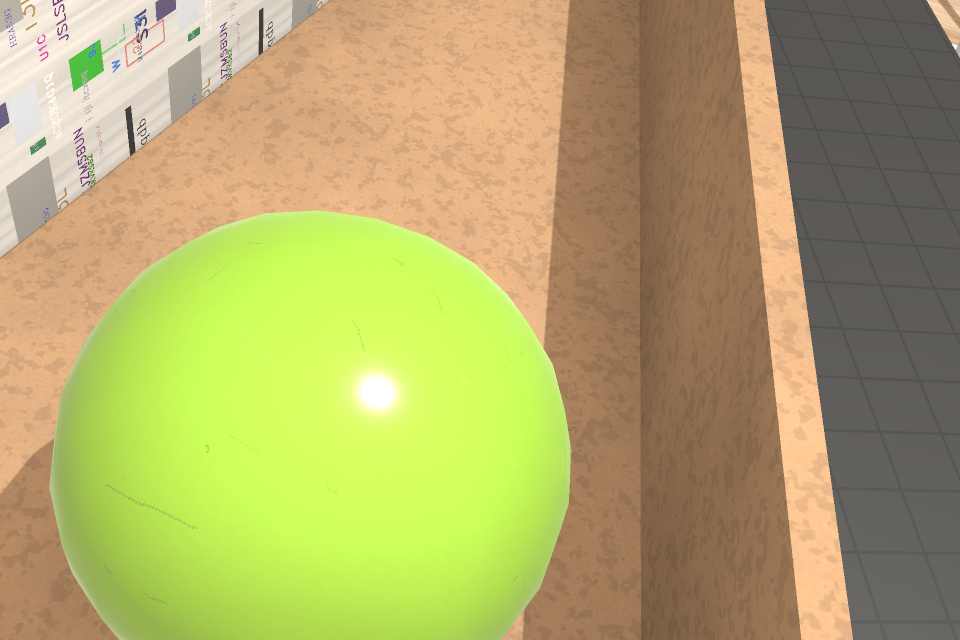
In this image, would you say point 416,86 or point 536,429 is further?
point 416,86

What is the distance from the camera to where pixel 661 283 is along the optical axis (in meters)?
0.246

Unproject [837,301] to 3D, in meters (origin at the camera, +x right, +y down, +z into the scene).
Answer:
(0.092, -0.005, 0.281)

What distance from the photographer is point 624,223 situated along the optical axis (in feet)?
0.929

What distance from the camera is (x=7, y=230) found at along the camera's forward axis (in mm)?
240

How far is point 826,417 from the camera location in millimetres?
255

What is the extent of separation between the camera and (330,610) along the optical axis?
0.460ft

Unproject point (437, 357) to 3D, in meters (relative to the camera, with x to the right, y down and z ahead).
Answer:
(-0.006, 0.005, 0.145)

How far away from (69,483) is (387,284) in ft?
0.169

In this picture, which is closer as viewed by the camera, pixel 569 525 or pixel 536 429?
pixel 536 429

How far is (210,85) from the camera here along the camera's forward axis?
287mm

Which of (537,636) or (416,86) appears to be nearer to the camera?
(537,636)

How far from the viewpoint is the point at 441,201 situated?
10.92 inches

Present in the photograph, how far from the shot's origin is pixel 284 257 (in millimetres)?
150

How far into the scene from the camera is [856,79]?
349 mm

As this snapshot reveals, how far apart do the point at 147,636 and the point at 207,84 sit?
0.174m

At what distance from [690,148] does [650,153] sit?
0.152ft

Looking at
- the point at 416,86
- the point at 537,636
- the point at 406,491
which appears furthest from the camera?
the point at 416,86

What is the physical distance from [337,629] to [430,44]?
0.215m

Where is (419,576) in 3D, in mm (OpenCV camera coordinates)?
(-8, 33, 142)

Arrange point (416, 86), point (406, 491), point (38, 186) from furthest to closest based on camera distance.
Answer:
point (416, 86) > point (38, 186) > point (406, 491)

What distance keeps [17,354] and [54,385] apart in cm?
1.2

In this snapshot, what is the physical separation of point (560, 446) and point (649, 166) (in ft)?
0.459
